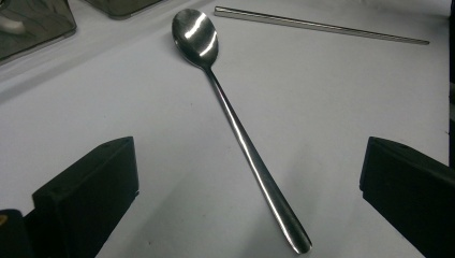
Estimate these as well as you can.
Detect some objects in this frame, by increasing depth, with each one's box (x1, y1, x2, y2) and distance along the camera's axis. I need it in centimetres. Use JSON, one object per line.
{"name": "transparent plastic container", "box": [0, 0, 76, 64], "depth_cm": 14.9}
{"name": "metal spoon", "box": [172, 9, 311, 254], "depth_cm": 17.9}
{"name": "metal chopstick", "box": [215, 6, 429, 45], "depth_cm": 22.8}

